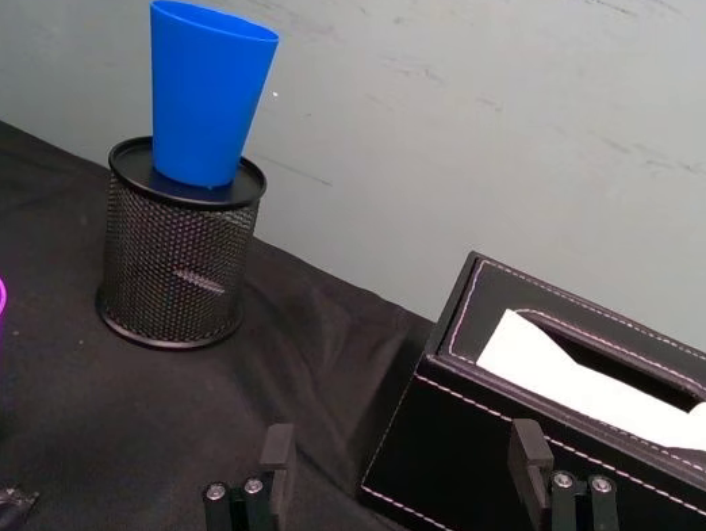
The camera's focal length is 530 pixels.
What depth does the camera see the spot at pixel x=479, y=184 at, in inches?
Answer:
The spot at pixel x=479, y=184 sits 26.0 inches from the camera.
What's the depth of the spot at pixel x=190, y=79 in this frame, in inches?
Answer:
In this image, the depth of the spot at pixel x=190, y=79 is roughly 9.9 inches.
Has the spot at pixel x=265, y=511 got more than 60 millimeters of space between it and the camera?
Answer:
yep
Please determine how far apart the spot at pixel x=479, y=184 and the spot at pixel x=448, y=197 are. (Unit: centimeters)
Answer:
The direct distance between the spot at pixel x=479, y=184 and the spot at pixel x=448, y=197 works out to 4.2 centimeters.
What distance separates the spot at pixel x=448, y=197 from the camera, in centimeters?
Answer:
Seen from the camera, the spot at pixel x=448, y=197 lies at a depth of 67.9 centimeters.
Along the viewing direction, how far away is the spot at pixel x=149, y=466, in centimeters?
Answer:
Seen from the camera, the spot at pixel x=149, y=466 lies at a depth of 24.5 centimeters.
